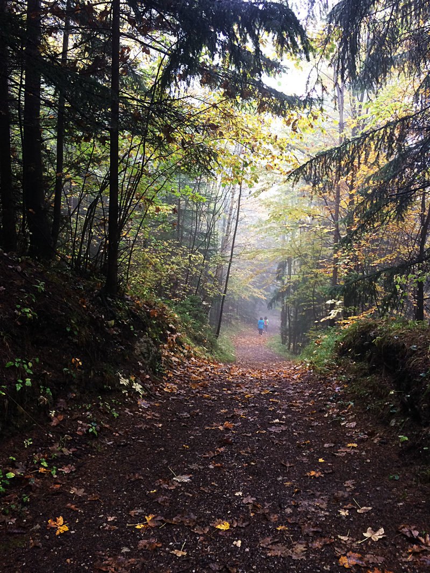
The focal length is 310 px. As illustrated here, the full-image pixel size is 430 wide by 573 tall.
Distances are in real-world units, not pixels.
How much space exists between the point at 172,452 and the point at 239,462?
0.92m

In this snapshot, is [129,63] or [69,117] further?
[129,63]

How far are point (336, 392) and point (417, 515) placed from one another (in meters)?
3.31

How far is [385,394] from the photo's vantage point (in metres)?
4.84

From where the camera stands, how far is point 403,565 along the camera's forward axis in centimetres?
234

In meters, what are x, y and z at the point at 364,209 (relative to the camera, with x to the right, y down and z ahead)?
(3.43, -1.76, 7.03)

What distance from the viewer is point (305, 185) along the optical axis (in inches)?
645

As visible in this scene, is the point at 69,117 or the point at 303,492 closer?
the point at 303,492

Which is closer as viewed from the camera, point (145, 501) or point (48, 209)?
point (145, 501)

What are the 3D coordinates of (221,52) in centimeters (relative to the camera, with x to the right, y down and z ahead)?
(12, -458, 602)

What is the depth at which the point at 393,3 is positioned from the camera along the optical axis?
16.5ft

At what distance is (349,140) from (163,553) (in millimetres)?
7525

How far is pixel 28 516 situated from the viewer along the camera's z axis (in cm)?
269

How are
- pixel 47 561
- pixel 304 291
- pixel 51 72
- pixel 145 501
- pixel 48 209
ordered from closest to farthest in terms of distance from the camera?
pixel 47 561, pixel 145 501, pixel 51 72, pixel 48 209, pixel 304 291

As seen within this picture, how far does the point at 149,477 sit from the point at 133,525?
75 centimetres

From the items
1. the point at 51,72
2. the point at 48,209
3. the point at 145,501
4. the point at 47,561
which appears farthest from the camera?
the point at 48,209

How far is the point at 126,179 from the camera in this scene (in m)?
9.22

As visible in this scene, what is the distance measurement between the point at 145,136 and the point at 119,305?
11.3 feet

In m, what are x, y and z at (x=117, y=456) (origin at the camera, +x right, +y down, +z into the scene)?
(-1.22, 2.15, 3.88)

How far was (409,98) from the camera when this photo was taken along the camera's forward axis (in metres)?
8.92

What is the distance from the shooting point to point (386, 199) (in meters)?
6.63

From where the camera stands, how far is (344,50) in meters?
5.26

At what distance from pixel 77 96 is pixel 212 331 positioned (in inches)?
577
